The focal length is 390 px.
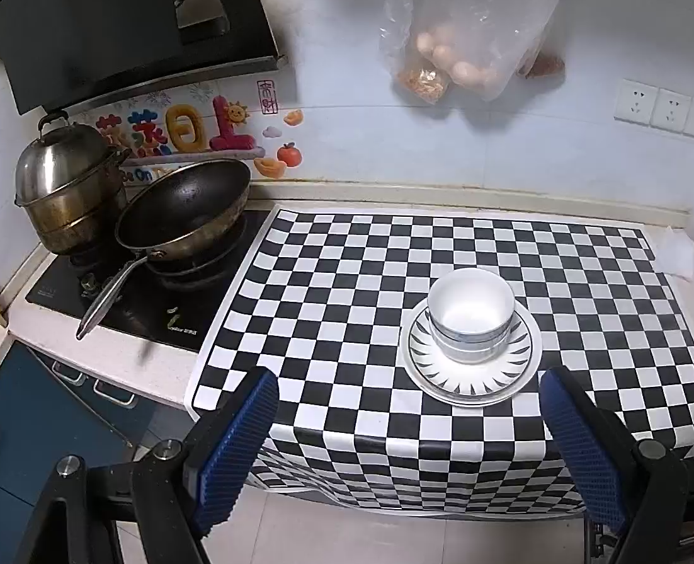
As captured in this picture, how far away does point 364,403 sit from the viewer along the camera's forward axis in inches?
20.78

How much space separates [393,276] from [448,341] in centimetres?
24.6

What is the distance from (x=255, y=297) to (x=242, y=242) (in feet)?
0.511

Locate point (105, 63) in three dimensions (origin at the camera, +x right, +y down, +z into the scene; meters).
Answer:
(-0.460, -0.378, 0.519)

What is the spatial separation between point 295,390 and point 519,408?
323 mm

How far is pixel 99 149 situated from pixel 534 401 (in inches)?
39.97

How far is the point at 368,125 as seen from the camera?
756 mm

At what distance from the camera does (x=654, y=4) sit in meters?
0.386

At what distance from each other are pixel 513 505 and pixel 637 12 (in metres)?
0.961

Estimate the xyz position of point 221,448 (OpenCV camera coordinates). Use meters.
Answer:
(-0.031, 0.040, 0.084)

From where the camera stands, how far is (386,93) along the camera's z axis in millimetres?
694

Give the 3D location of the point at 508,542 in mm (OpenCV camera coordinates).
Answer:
(454, 809, 911)

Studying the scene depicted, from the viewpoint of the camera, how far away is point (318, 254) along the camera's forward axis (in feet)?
2.511

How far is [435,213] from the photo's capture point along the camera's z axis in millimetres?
814

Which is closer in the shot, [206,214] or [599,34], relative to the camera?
[599,34]

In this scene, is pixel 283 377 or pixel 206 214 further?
pixel 206 214

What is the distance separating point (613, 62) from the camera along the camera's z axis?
0.503 m

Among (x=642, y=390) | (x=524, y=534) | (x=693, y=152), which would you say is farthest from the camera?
(x=524, y=534)

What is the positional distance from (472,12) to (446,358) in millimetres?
546

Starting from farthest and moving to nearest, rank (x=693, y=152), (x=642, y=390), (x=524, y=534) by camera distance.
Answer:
(x=524, y=534) → (x=693, y=152) → (x=642, y=390)

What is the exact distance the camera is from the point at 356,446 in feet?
1.626

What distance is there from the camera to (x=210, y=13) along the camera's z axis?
21.71 inches

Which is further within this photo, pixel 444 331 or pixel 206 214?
pixel 206 214
